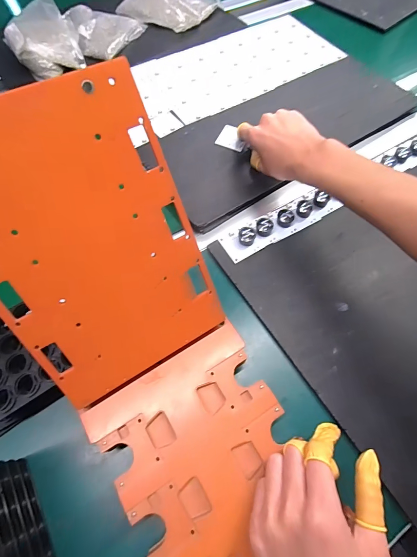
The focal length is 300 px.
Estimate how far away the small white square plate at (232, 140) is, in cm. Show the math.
Edges: (216, 138), (246, 149)
Physical span: about 5.1 cm
Span in pixels = sqrt((246 - 216)^2 + (149 - 138)^2) = 32 px
Depth = focal length * physical span / span in pixels = 300 * 5.1 / 32 = 47.8 cm
